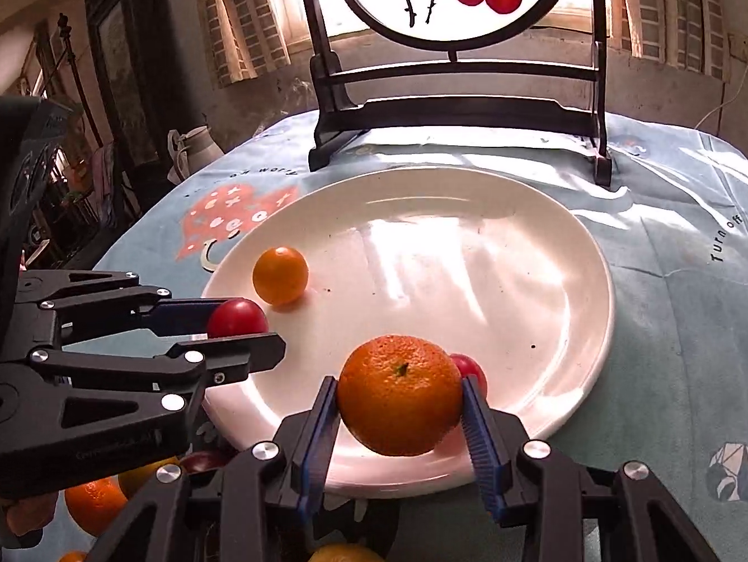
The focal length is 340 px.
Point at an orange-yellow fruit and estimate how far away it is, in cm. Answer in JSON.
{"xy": [399, 396], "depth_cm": 10.2}
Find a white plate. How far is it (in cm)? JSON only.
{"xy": [470, 262], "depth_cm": 23.1}
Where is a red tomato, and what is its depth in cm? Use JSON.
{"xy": [238, 317], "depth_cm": 14.3}
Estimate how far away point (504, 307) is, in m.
0.20
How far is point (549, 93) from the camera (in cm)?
79.3
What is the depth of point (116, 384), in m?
0.08
